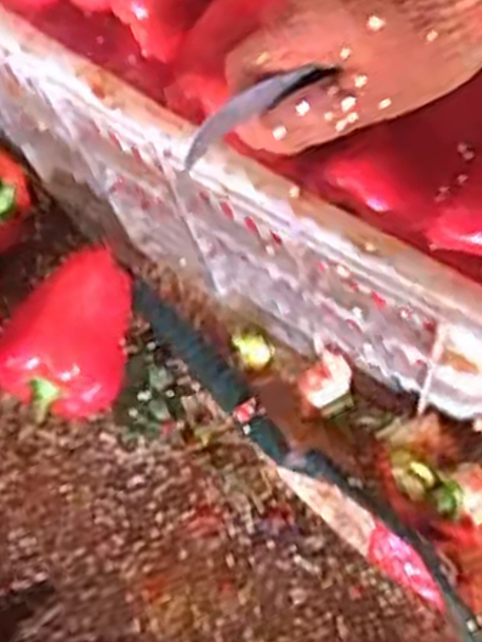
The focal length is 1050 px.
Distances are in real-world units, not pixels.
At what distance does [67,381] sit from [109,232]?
5.21 inches

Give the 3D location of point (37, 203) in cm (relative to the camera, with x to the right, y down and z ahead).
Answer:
(-14.5, -8.5, 75.6)

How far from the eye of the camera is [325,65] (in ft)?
1.493

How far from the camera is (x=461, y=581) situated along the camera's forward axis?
63.1 cm

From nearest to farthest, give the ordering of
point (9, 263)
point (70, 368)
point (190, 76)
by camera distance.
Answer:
point (190, 76)
point (70, 368)
point (9, 263)

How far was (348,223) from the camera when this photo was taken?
46.2 centimetres

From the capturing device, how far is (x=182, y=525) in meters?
0.700

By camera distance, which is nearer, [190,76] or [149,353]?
[190,76]

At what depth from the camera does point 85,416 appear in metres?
0.725

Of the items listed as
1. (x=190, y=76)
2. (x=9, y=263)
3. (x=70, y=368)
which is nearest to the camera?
(x=190, y=76)

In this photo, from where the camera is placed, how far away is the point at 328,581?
2.232 feet

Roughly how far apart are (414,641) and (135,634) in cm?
17.3

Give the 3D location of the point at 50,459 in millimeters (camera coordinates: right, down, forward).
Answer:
(-126, 90, 722)

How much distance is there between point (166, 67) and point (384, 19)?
0.121 m

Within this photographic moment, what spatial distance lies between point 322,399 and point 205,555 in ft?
0.405

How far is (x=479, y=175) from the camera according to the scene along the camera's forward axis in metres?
0.469

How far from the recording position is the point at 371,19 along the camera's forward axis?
0.443 meters

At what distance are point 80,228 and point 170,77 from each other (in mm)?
264

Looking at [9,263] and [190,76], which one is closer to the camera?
[190,76]

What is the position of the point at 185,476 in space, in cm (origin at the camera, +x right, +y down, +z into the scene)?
(-3.6, 10.1, 71.0)

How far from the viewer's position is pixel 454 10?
44.9 centimetres

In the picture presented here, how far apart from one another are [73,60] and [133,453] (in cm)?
30.4
